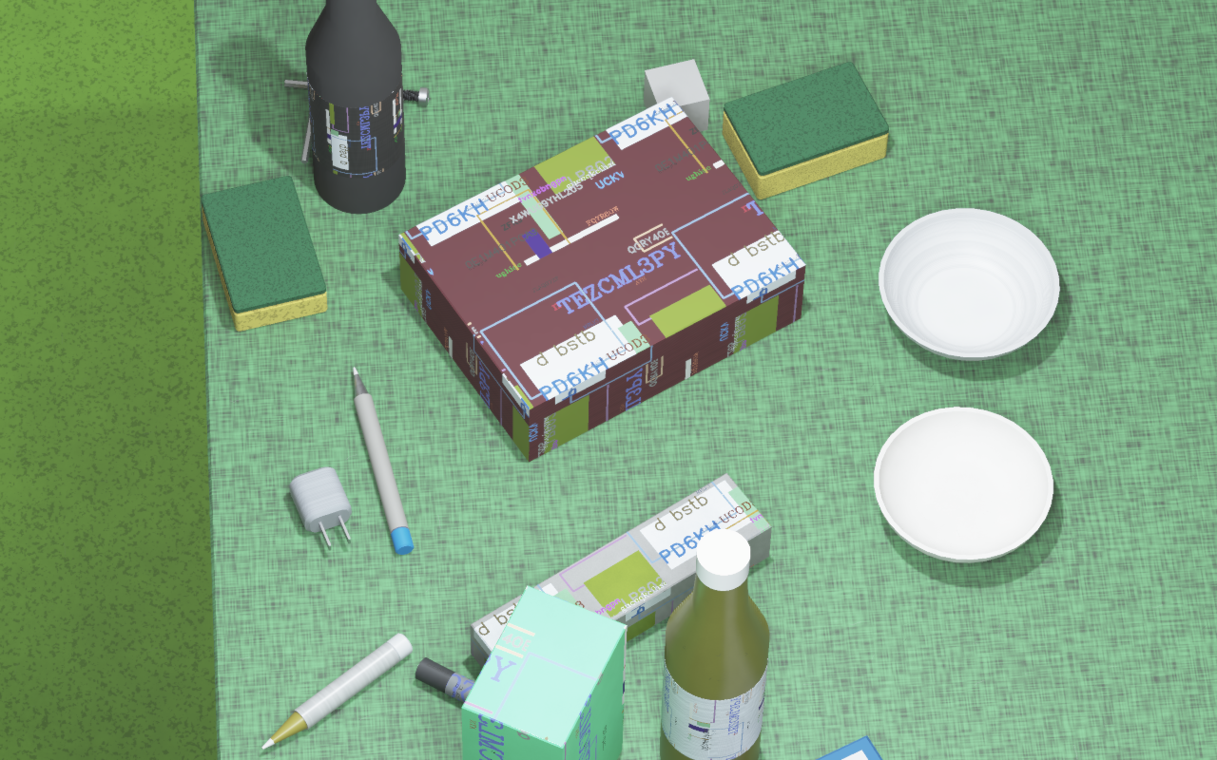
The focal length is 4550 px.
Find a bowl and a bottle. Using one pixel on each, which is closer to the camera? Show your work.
Bowl: pixel (969, 284), depth ≈ 291.7 cm
Bottle: pixel (715, 660), depth ≈ 259.3 cm
Compare the depths: 259.3 < 291.7
Closer: bottle
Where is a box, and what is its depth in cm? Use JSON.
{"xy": [550, 686], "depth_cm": 258.4}
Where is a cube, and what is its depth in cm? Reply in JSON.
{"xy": [680, 88], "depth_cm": 296.2}
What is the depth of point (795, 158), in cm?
293.4
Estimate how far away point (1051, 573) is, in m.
2.81
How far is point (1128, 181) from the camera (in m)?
2.97
